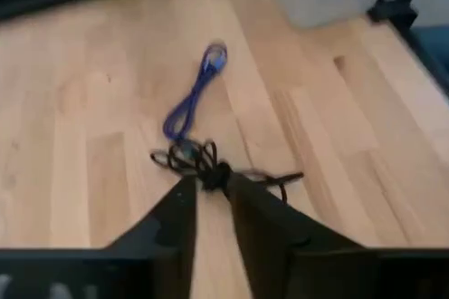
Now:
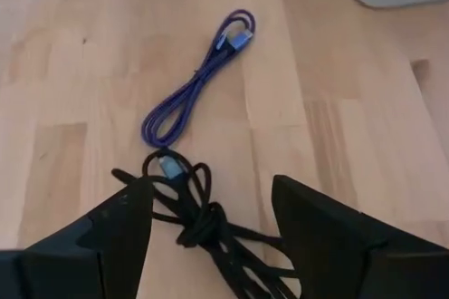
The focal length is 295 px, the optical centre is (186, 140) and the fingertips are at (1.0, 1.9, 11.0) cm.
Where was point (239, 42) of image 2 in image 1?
[218, 63]
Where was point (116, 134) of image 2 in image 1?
[144, 135]
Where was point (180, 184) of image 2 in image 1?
[196, 157]
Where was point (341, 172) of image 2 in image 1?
[299, 135]
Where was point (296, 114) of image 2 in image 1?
[264, 101]
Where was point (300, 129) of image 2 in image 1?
[268, 110]
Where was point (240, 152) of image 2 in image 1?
[231, 132]
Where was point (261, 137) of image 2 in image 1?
[243, 120]
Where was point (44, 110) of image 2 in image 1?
[90, 128]
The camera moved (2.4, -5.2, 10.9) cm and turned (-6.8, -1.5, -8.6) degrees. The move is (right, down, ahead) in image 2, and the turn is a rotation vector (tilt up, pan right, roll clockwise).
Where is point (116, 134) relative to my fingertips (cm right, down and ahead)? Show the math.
Match in image 1: (144, 135)
Lens distortion: small
Corrected for the turn = (144, 135) rotated by (6.8, 1.5, 8.6) degrees = (155, 94)
Disparity in y = 94 - 134 = -40 px
Pixels from centre = 94 - 140 = -46 px
Depth = (focal length · move down - pixels from centre · move ahead) / disparity = (295 · (-5.2) - (-46) · 10.9) / (-40) = (-1534 - (-501.4)) / (-40) = -1032.6 / (-40) = 25.8 cm
Right of the camera = (x - centre x) · depth / focal length = (116 - 186) · 25.8 / 295 = -6.1 cm
Down from the camera = (y - centre y) · depth / focal length = (134 - 140) · 25.8 / 295 = -0.5 cm
From the fingertips = (right, down, depth) - fingertips = (-6.1, -0.5, 25.8) - (1.0, 1.9, 11.0) = (-7.1, -2.4, 14.8) cm
Between the fingers? no
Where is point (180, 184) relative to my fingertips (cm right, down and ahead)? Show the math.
Match in image 1: (196, 157)
Lens distortion: small
Corrected for the turn = (196, 157) rotated by (6.8, 1.5, 8.6) degrees = (204, 124)
Disparity in y = 124 - 184 = -60 px
Pixels from centre = 124 - 140 = -16 px
Depth = (focal length · move down - pixels from centre · move ahead) / disparity = (295 · (-5.2) - (-16) · 10.9) / (-60) = (-1534 - (-174.4)) / (-60) = -1359.6 / (-60) = 22.7 cm
Right of the camera = (x - centre x) · depth / focal length = (180 - 186) · 22.7 / 295 = -0.5 cm
Down from the camera = (y - centre y) · depth / focal length = (184 - 140) · 22.7 / 295 = 3.4 cm
From the fingertips = (right, down, depth) - fingertips = (-0.5, 3.4, 22.7) - (1.0, 1.9, 11.0) = (-1.5, 1.5, 11.7) cm
Between the fingers? no
